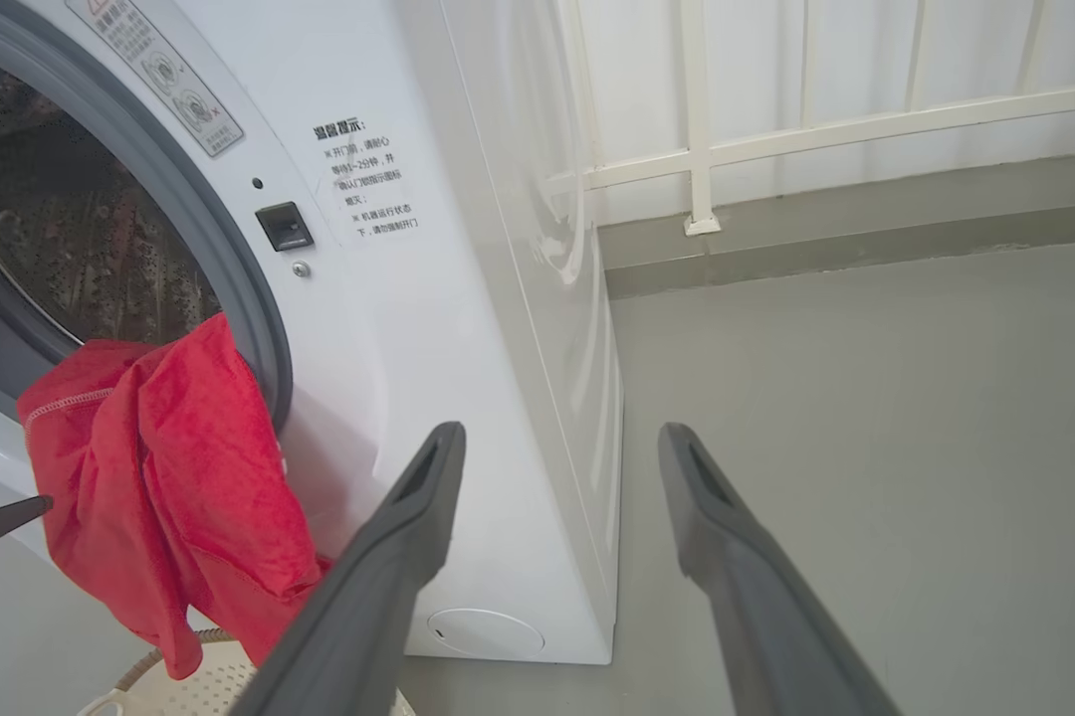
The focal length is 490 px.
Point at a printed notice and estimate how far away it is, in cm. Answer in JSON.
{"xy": [358, 150], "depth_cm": 18.3}
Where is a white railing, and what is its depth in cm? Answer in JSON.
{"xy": [726, 152], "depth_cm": 90.1}
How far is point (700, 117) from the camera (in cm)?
84.9
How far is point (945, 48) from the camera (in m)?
0.78
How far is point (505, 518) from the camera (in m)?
0.30
